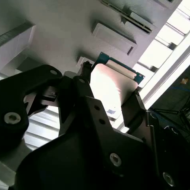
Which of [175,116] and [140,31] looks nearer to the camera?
[140,31]

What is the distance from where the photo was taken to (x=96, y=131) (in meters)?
0.074

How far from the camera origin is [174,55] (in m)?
0.220

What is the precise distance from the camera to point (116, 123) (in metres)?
0.303

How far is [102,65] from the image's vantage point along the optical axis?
138mm

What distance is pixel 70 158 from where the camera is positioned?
2.55 inches

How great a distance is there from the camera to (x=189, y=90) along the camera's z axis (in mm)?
1218

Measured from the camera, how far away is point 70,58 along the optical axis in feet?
0.725

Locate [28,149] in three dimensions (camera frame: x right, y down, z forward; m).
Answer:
(-0.029, 0.024, 0.068)

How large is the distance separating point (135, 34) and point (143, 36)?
0.038ft

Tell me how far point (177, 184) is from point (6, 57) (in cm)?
16.8

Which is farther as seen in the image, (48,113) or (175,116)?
(175,116)

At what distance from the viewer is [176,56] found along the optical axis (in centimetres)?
22.0

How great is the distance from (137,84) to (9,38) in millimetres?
130

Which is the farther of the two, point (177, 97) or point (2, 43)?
point (177, 97)

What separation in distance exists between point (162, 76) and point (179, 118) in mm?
1231

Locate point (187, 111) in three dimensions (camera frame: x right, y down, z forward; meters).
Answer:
(0.717, 0.131, 1.205)
